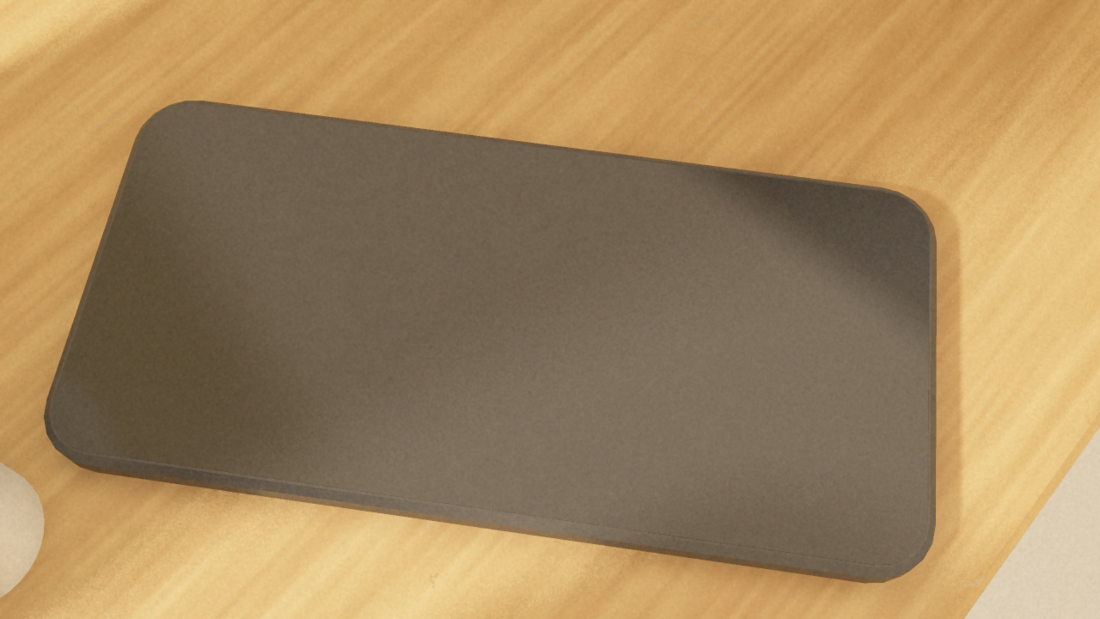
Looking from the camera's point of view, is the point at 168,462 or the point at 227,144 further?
the point at 227,144

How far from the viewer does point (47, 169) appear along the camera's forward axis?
23.1cm

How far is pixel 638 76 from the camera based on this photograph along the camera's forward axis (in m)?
0.241

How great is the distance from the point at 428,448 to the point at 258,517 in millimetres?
34

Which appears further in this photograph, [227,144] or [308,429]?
[227,144]

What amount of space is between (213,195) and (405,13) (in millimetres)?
62

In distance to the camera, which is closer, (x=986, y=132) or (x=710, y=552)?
(x=710, y=552)

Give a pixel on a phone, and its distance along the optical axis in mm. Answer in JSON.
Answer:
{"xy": [513, 340], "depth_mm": 208}

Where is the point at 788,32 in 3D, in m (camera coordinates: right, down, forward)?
(0.053, -0.061, 0.246)

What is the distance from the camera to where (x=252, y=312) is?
20.9cm

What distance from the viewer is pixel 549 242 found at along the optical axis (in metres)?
0.216

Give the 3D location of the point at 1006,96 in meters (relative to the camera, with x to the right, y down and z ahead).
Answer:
(0.098, -0.046, 0.240)

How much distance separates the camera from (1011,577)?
109.3 cm

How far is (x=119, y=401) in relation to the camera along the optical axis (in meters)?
0.202

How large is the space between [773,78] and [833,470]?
0.090 m

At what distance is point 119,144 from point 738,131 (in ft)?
0.426

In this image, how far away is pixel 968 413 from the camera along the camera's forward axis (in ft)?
0.694

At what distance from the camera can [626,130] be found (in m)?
0.236
